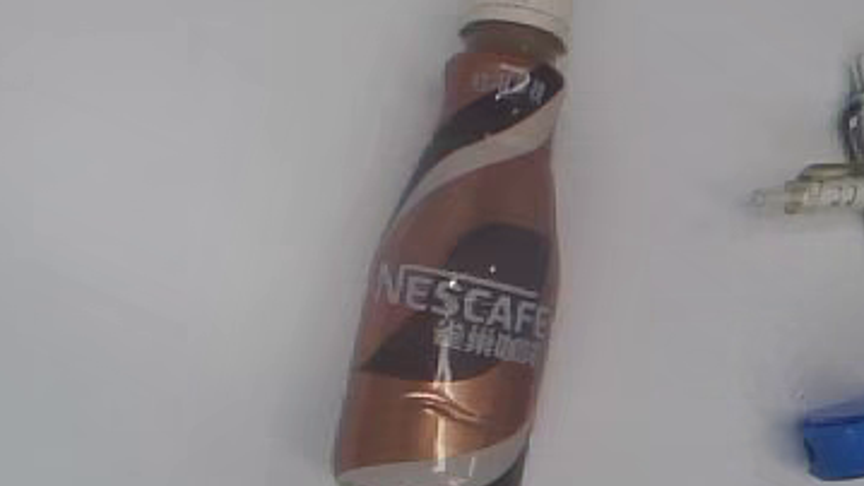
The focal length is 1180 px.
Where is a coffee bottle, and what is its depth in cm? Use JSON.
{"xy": [460, 277], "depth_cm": 33.8}
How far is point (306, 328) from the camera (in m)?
0.391
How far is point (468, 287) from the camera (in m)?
0.337
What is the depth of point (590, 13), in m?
0.395
